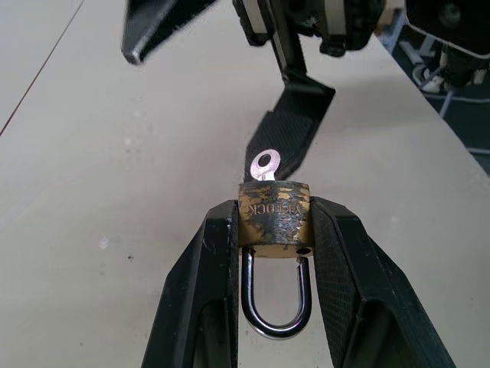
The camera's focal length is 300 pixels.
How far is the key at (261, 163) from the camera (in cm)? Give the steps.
Real span: about 1.0 cm
Endpoints: (252, 160), (277, 168)
Span in the image = sqrt((277 - 252)^2 + (168 - 160)^2) = 26 px
Distance from the camera = focal length * real span / span in the image = 300 * 1.0 / 26 = 11.5 cm
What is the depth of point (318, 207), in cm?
9.1
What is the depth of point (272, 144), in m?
0.12
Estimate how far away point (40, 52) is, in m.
0.31
